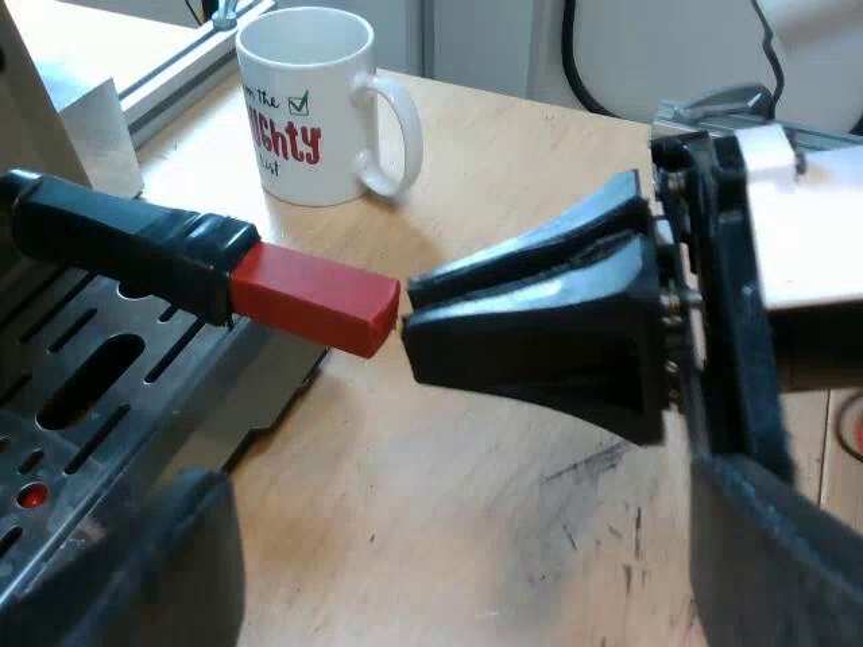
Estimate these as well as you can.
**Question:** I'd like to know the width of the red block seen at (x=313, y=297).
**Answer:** 0.024 metres.

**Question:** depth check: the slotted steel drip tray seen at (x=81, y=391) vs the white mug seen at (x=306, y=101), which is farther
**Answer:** The white mug.

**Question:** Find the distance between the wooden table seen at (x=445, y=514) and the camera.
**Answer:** 0.359 metres.

